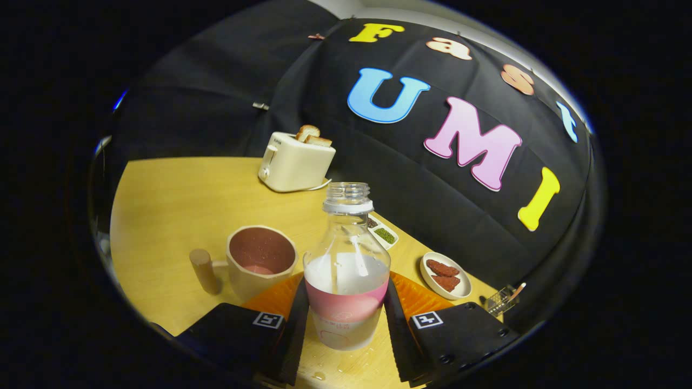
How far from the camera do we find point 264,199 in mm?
436

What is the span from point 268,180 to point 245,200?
0.342 ft

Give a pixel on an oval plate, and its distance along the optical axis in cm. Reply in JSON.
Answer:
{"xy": [444, 275], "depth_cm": 37.0}

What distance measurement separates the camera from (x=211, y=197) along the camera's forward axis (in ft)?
1.095

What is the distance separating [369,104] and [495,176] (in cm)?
58.5

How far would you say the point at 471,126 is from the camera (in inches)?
18.74

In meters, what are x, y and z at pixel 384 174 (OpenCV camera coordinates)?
(0.122, -0.116, 0.645)

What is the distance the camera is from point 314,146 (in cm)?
48.1

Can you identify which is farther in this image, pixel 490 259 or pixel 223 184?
pixel 490 259

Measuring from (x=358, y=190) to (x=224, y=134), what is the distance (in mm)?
1022

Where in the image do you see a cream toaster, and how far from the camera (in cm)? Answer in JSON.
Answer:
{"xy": [294, 162], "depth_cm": 45.4}

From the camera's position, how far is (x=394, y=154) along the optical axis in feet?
2.023

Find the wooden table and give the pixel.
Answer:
[167, 206]

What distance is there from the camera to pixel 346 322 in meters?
0.098

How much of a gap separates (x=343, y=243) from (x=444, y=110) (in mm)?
676

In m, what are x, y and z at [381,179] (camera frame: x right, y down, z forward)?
(0.114, -0.094, 0.651)

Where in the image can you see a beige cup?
[261, 259]

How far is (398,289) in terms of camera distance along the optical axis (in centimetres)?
10.8

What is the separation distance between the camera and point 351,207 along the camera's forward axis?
102 mm

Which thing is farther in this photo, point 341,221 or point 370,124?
point 370,124

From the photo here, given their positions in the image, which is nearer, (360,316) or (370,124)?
(360,316)

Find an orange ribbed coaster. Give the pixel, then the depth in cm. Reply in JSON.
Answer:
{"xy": [416, 298], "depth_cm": 9.3}
